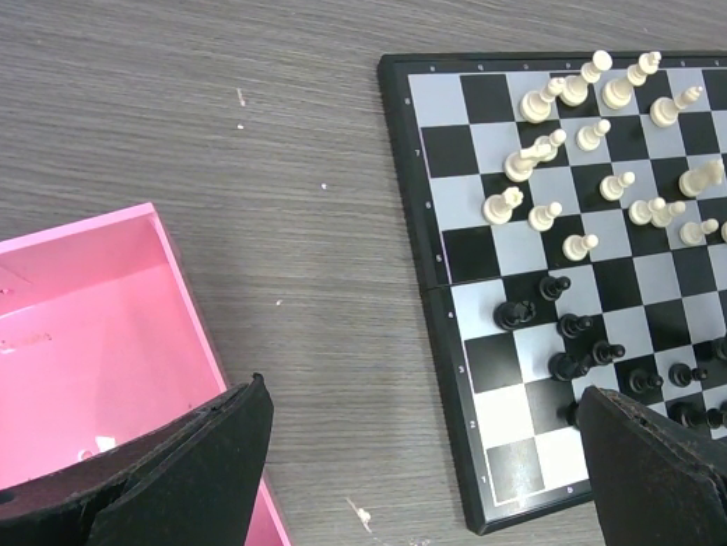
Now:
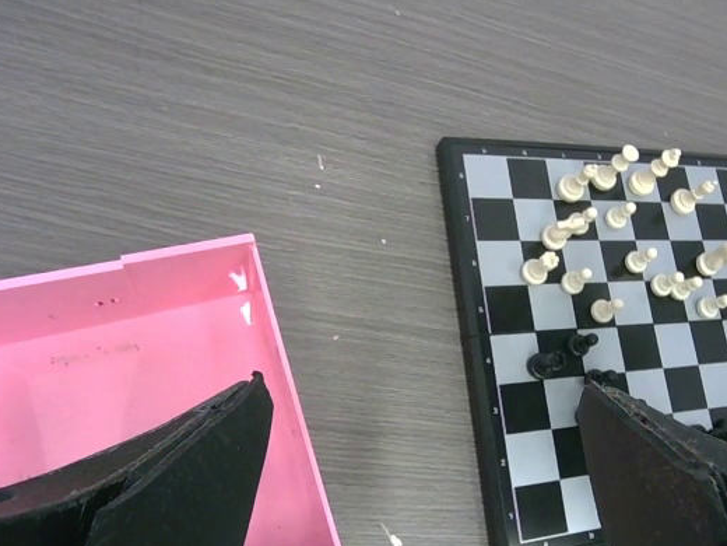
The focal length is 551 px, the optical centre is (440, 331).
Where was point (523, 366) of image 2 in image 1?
[490, 317]
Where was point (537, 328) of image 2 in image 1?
[503, 273]
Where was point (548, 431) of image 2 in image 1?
[520, 386]
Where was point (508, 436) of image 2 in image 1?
[476, 395]
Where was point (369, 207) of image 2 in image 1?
[304, 148]
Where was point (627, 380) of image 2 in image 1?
[604, 322]
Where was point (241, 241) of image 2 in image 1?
[138, 213]
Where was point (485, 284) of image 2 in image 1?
[443, 229]
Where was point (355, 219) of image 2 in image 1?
[289, 162]
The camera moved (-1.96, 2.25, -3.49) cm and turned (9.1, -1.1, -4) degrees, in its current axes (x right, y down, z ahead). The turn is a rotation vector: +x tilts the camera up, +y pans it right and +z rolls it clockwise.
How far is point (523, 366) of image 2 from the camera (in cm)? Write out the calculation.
Match in image 1: (490, 317)
Lens distortion: small
Corrected for the turn = (490, 317) rotated by (-9.1, 1.1, 4) degrees = (499, 409)
Disparity in y = 409 - 366 = 43 px
Pixels from centre = 409 - 331 = 78 px
Depth = (focal length · move down - pixels from centre · move ahead) / disparity = (551 · 2.25 - 78 · (-3.49)) / 43 = (1239.75 - (-272.22)) / 43 = 1511.97 / 43 = 35.2 cm
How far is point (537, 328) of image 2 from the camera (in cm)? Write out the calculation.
Match in image 1: (503, 273)
Lens distortion: small
Corrected for the turn = (503, 273) rotated by (-9.1, 1.1, 4) degrees = (514, 366)
Disparity in y = 366 - 328 = 38 px
Pixels from centre = 366 - 331 = 35 px
Depth = (focal length · move down - pixels from centre · move ahead) / disparity = (551 · 2.25 - 35 · (-3.49)) / 38 = (1239.75 - (-122.15)) / 38 = 1361.9 / 38 = 35.8 cm
